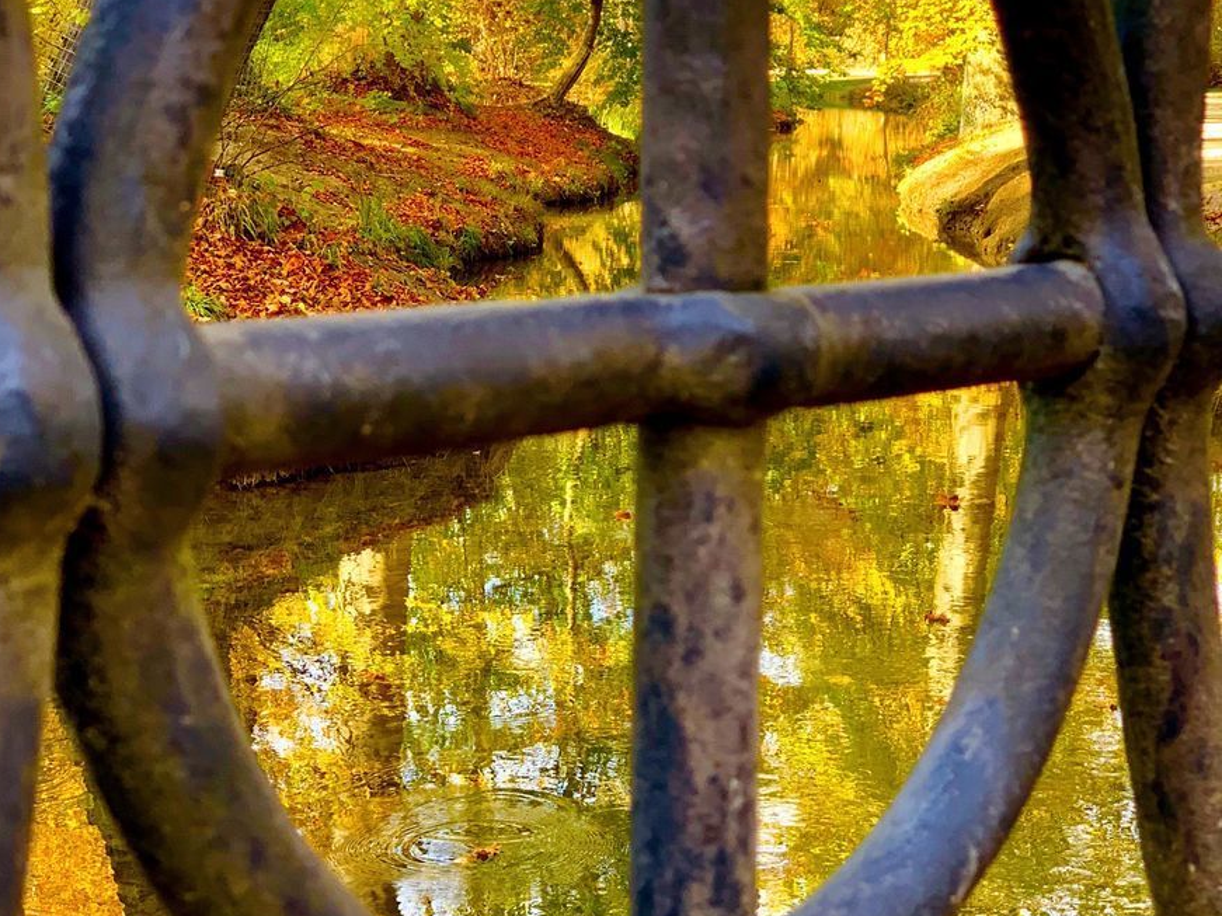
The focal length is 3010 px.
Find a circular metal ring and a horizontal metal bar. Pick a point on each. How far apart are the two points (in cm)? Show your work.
Circular metal ring: at (171, 385), depth ≈ 44.9 cm
Horizontal metal bar: at (626, 362), depth ≈ 45.7 cm
Gap in the image plane ≈ 6.8 cm
Depth gap = 45.7 − 44.9 = 0.8 cm
Straight-line distance = √(gap in the image plane² + depth gap²) = √(6.8² + 0.8²) = 6.8 cm
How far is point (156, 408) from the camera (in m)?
0.449
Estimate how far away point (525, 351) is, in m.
0.455
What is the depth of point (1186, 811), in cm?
47.1
